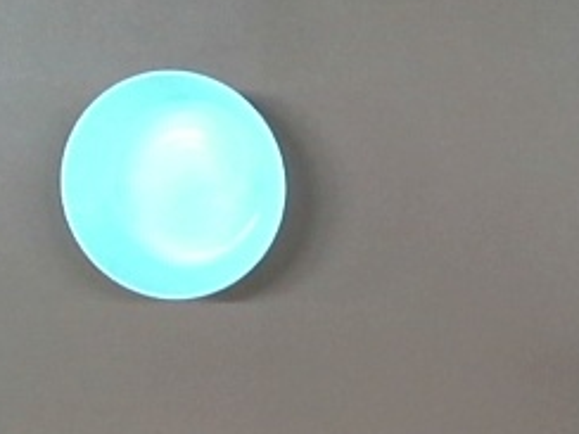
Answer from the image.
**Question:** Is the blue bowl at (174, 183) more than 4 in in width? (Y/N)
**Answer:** Y

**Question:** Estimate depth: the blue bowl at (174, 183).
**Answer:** 52 cm or so.

